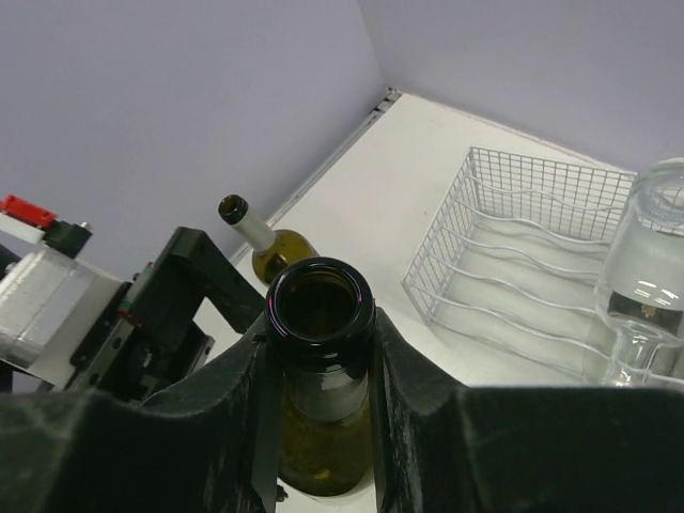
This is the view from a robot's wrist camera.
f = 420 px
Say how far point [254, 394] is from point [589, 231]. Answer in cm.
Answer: 59.8 cm
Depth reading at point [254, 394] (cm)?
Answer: 8.6 cm
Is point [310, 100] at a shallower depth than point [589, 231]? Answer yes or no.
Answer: No
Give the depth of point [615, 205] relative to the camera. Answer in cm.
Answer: 57.0 cm
